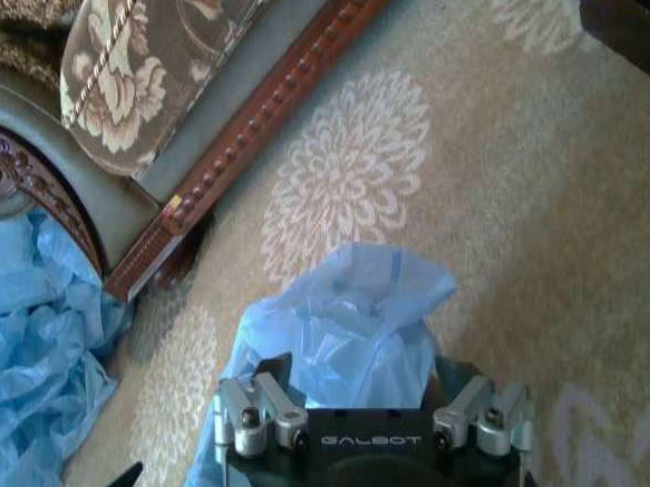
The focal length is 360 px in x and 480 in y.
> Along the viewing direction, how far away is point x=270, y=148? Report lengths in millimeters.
Approximately 1038 mm.
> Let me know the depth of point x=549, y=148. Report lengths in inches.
Approximately 19.7 in.
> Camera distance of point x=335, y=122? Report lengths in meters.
Approximately 0.879 m.
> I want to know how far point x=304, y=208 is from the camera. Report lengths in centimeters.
Approximately 82.3 cm.
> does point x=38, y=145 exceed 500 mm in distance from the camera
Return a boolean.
True
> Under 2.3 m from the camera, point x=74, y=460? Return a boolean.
True
